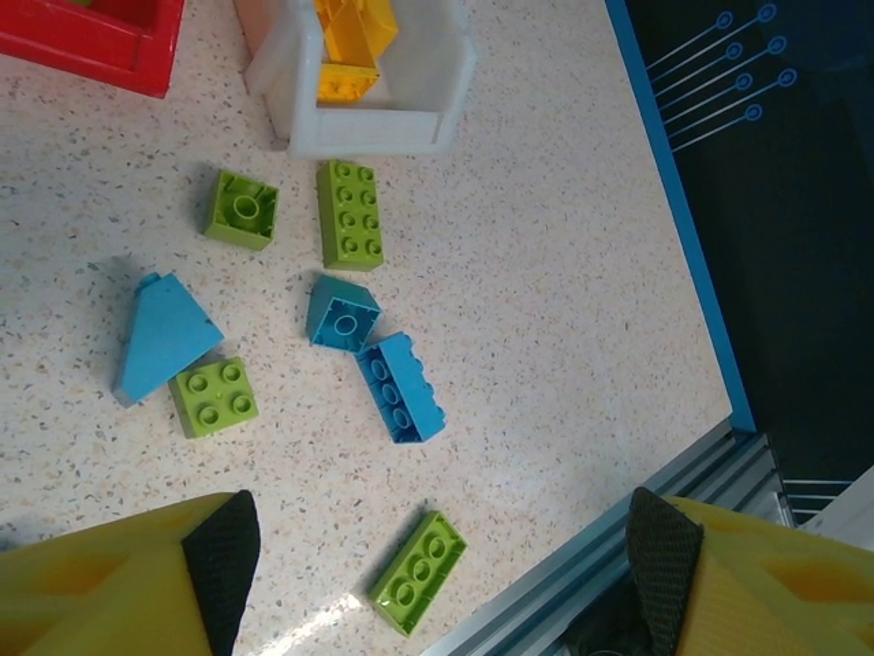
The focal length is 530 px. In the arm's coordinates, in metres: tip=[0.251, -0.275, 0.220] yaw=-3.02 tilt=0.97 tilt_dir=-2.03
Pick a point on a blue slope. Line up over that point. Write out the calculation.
Blue slope: at (161, 336)
Spot straight below the gripper: (171, 496)
Offset right in the image ≈ -0.020 m
Offset up in the image ≈ 0.069 m
Image right, in the arm's axes = (cos(yaw), sin(yaw)) = (cos(-3.02), sin(-3.02)) = (-0.993, -0.121)
Image up, in the arm's axes = (-sin(yaw), cos(yaw)) = (0.121, -0.993)
Move = offset right * image right + offset up * image up = -0.020 * (-0.993, -0.121) + 0.069 * (0.121, -0.993) = (0.028, -0.066) m
Goal = tip + move = (0.251, -0.275) + (0.028, -0.066) = (0.279, -0.341) m
Distance to move = sqrt(0.028^2 + (-0.066)^2) = 0.072 m
Lined up already (within 0.02 m)? 0.072 >= 0.02, so no
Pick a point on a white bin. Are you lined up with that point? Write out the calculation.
White bin: at (369, 130)
Spot straight below the gripper: (171, 496)
Offset right in the image ≈ 0.072 m
Offset up in the image ≈ 0.211 m
Image right, in the arm's axes = (cos(yaw), sin(yaw)) = (cos(-3.02), sin(-3.02)) = (-0.993, -0.121)
Image up, in the arm's axes = (-sin(yaw), cos(yaw)) = (0.121, -0.993)
Move = offset right * image right + offset up * image up = 0.072 * (-0.993, -0.121) + 0.211 * (0.121, -0.993) = (-0.046, -0.218) m
Goal = tip + move = (0.251, -0.275) + (-0.046, -0.218) = (0.205, -0.493) m
Distance to move = sqrt((-0.046)^2 + (-0.218)^2) = 0.223 m
Lined up (within 0.02 m)? 0.223 >= 0.02, so no
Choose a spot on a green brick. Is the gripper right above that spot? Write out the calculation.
Green brick: at (418, 573)
Spot straight below the gripper: (171, 496)
Offset right in the image ≈ 0.140 m
Offset up in the image ≈ -0.043 m
Image right, in the arm's axes = (cos(yaw), sin(yaw)) = (cos(-3.02), sin(-3.02)) = (-0.993, -0.121)
Image up, in the arm's axes = (-sin(yaw), cos(yaw)) = (0.121, -0.993)
Move = offset right * image right + offset up * image up = 0.140 * (-0.993, -0.121) + (-0.043) * (0.121, -0.993) = (-0.144, 0.026) m
Goal = tip + move = (0.251, -0.275) + (-0.144, 0.026) = (0.107, -0.249) m
Distance to move = sqrt((-0.144)^2 + 0.026^2) = 0.146 m
Lined up (within 0.02 m)? 0.146 >= 0.02, so no
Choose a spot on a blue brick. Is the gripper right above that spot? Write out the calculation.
Blue brick: at (400, 387)
Spot straight below the gripper: (171, 496)
Offset right in the image ≈ 0.107 m
Offset up in the image ≈ 0.060 m
Image right, in the arm's axes = (cos(yaw), sin(yaw)) = (cos(-3.02), sin(-3.02)) = (-0.993, -0.121)
Image up, in the arm's axes = (-sin(yaw), cos(yaw)) = (0.121, -0.993)
Move = offset right * image right + offset up * image up = 0.107 * (-0.993, -0.121) + 0.060 * (0.121, -0.993) = (-0.099, -0.073) m
Goal = tip + move = (0.251, -0.275) + (-0.099, -0.073) = (0.152, -0.348) m
Distance to move = sqrt((-0.099)^2 + (-0.073)^2) = 0.123 m
Lined up (within 0.02 m)? 0.123 >= 0.02, so no
